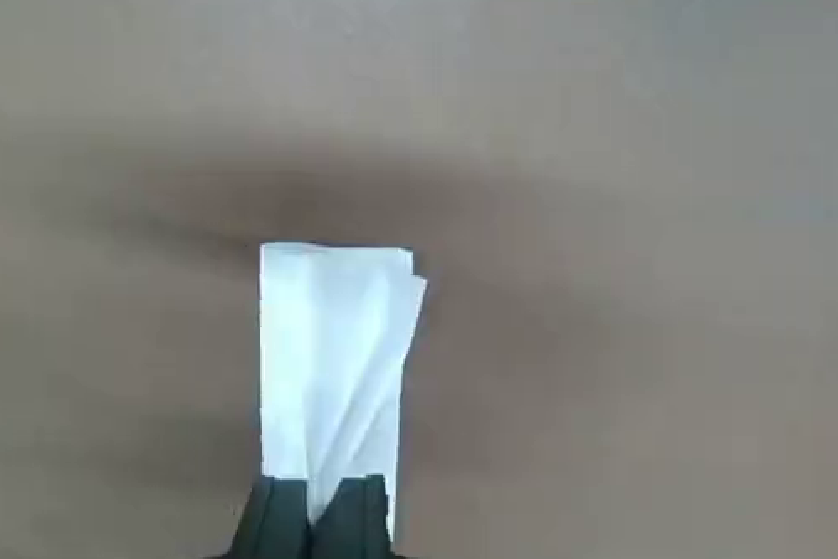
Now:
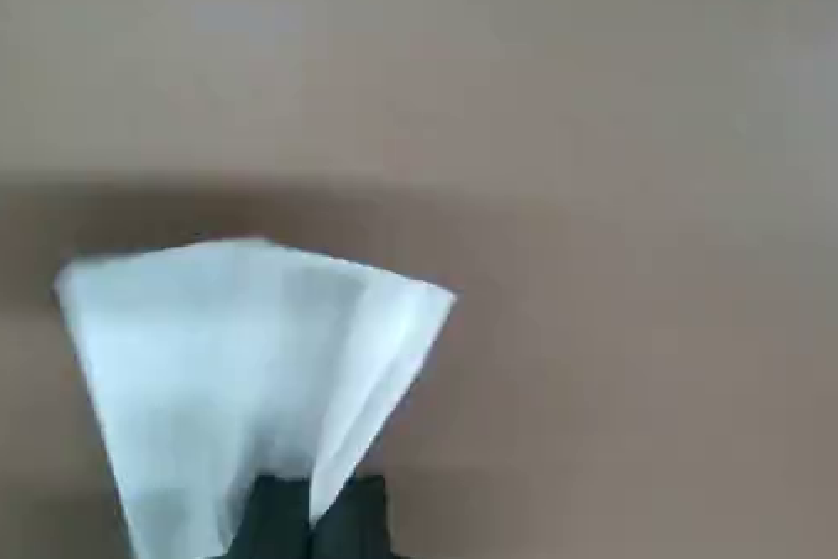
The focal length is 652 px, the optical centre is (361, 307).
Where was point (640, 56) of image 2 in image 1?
[709, 133]
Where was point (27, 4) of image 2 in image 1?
[247, 47]
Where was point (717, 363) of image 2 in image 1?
[738, 392]
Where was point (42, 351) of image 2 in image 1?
[213, 292]
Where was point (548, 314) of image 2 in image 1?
[597, 327]
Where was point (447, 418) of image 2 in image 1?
[502, 395]
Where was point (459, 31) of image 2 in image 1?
[560, 98]
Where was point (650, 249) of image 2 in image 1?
[693, 289]
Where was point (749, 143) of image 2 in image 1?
[795, 215]
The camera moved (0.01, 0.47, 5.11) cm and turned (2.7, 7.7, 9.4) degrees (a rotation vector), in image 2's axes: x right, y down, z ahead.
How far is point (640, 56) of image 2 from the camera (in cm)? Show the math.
In image 1: (709, 133)
Lens distortion: small
With the camera's turn undone = (709, 133) rotated by (-2.7, -7.7, -9.4) degrees = (573, 130)
Shift in y = 130 - 56 = 74 px
Pixels from centre = 130 - 307 = -177 px
Depth = (focal length * move down - pixels from centre * move ahead) / shift = (652 * 0.47 - (-177) * 5.11) / 74 = (306.44 - (-904.47)) / 74 = 1210.91 / 74 = 16.4 cm
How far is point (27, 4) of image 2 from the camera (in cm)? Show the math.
In image 1: (247, 47)
Lens distortion: small
With the camera's turn undone = (247, 47) rotated by (-2.7, -7.7, -9.4) degrees = (117, 103)
Shift in y = 103 - 4 = 99 px
Pixels from centre = 103 - 307 = -204 px
Depth = (focal length * move down - pixels from centre * move ahead) / shift = (652 * 0.47 - (-204) * 5.11) / 99 = (306.44 - (-1042.44)) / 99 = 1348.88 / 99 = 13.6 cm
